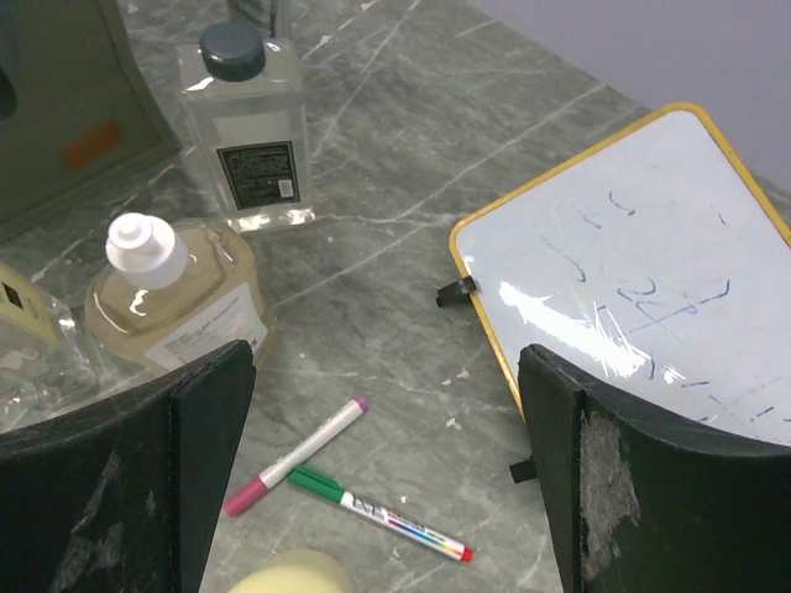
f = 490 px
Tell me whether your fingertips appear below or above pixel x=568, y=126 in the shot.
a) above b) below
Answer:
b
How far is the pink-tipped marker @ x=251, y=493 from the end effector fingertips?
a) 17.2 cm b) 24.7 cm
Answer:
b
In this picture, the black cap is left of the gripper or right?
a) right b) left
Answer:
b
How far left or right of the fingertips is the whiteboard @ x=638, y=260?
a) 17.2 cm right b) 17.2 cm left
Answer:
a
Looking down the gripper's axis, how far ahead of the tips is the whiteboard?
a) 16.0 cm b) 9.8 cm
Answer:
a
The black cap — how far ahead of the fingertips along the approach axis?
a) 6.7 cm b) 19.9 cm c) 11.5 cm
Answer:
b
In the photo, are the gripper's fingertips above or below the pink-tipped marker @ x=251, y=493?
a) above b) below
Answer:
a
